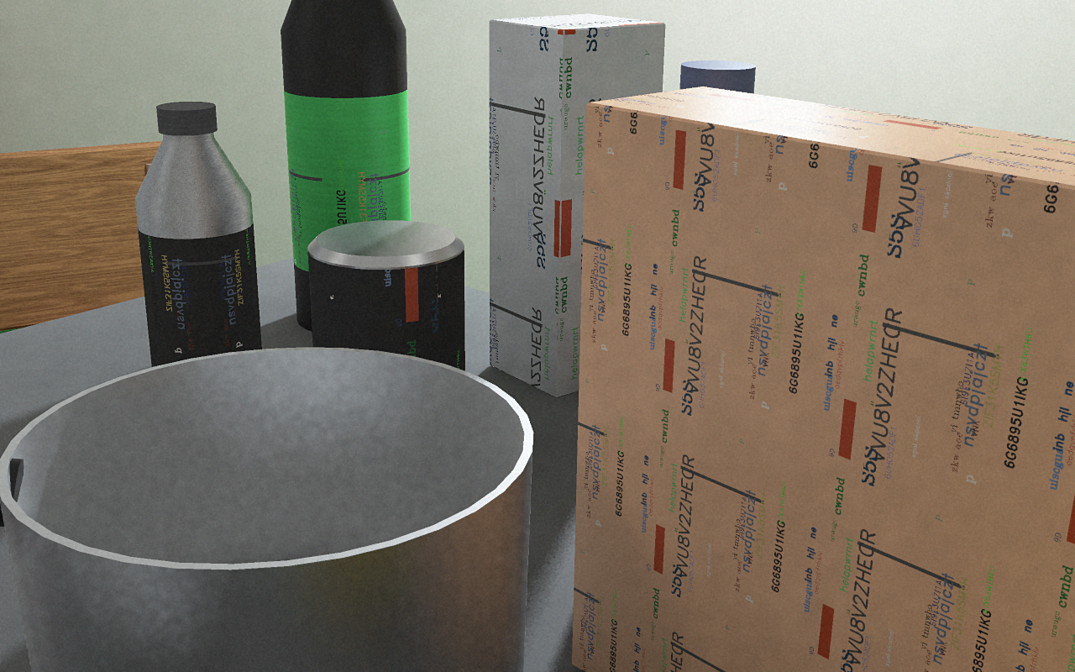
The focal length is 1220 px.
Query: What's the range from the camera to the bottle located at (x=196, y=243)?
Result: I'd say 635 millimeters.
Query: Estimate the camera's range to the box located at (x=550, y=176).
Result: Close to 647 millimeters.
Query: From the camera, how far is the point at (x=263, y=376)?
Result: Somewhere near 480 millimeters.
